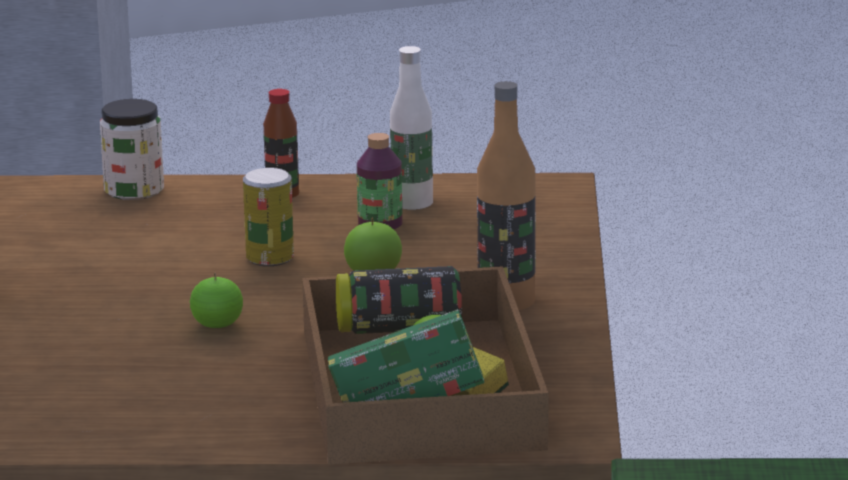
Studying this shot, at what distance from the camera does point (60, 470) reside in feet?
10.638

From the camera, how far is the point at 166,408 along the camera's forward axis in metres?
3.377

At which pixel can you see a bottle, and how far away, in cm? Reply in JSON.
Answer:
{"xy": [281, 137], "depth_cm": 397.4}

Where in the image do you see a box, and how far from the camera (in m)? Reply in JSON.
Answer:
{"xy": [409, 363], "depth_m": 3.234}

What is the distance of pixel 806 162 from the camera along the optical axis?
19.769 feet

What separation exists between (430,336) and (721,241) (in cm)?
247.0

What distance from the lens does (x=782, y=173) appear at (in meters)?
5.967

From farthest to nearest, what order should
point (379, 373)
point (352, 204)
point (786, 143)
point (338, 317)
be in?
point (786, 143) → point (352, 204) → point (338, 317) → point (379, 373)

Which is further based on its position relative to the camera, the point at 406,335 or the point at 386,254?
the point at 386,254

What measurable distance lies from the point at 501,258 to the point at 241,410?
0.439 meters

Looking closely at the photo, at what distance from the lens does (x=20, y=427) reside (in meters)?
3.334

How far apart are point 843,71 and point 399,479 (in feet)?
11.683

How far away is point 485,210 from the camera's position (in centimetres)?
358.9

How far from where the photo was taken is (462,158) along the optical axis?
6.077m

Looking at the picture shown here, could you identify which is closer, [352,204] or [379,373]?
[379,373]

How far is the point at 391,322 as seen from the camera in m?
3.444

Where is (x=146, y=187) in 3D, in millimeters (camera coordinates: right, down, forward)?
(-402, -76, 4008)

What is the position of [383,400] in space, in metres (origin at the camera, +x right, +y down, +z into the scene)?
(-0.047, 0.187, 3.217)

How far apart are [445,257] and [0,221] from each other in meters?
0.652
